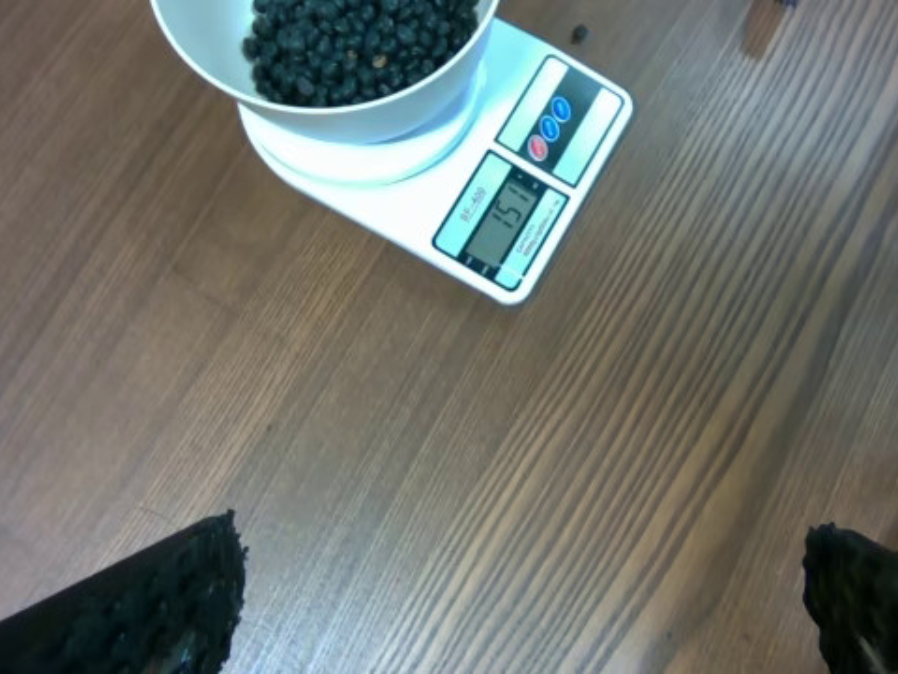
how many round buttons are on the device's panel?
There are three round buttons.

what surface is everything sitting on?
It's all on a brown surface with a wood-grain pattern.

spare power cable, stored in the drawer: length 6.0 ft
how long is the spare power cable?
6.0 ft

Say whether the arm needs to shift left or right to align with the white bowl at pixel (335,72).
left

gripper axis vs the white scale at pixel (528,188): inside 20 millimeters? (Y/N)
Y

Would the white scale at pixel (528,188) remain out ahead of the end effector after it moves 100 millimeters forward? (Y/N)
Y

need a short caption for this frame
Weighing a bowl of beans

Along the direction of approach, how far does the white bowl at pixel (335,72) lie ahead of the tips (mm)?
272

